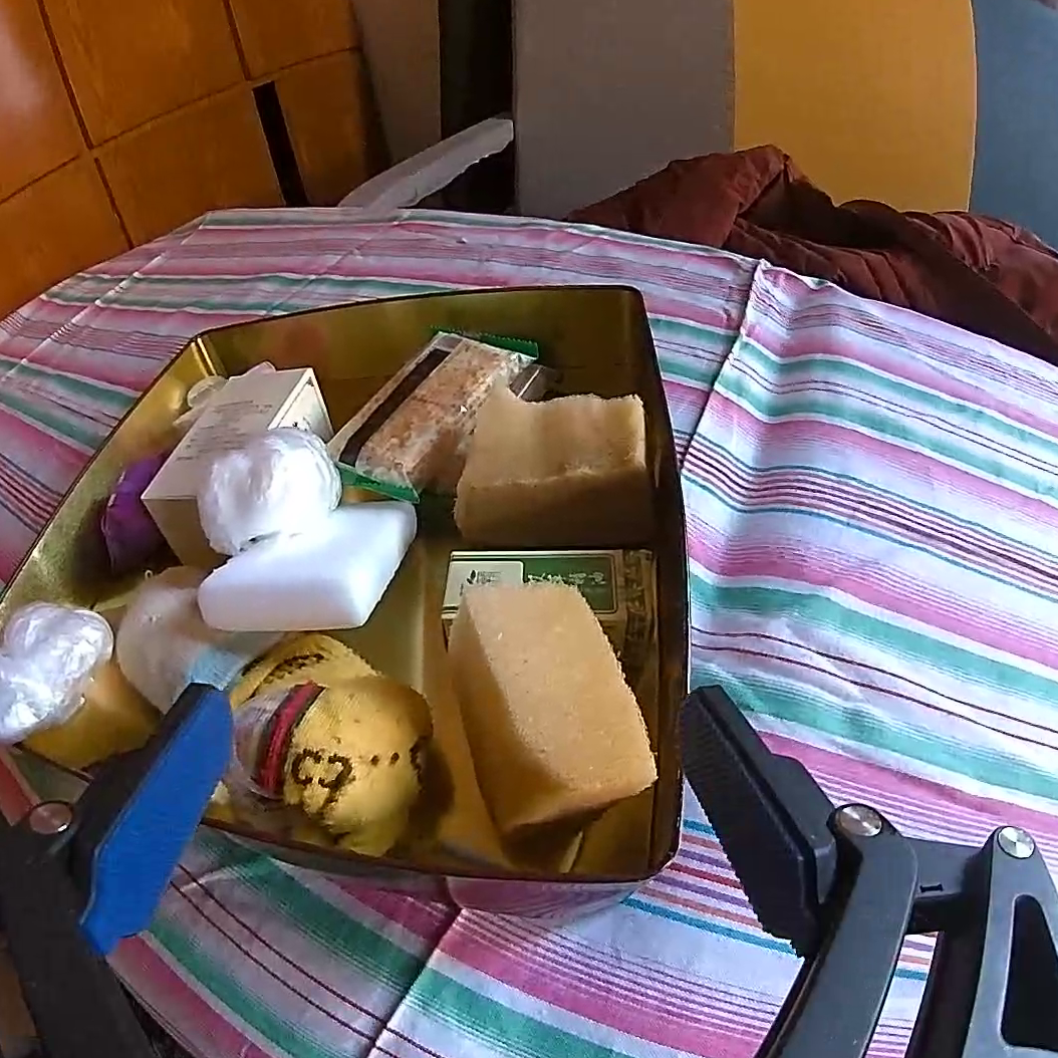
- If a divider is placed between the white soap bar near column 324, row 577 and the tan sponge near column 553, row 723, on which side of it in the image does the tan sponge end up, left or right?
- Right
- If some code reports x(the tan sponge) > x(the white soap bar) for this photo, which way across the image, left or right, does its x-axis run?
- Right
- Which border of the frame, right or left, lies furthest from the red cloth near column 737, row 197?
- Left
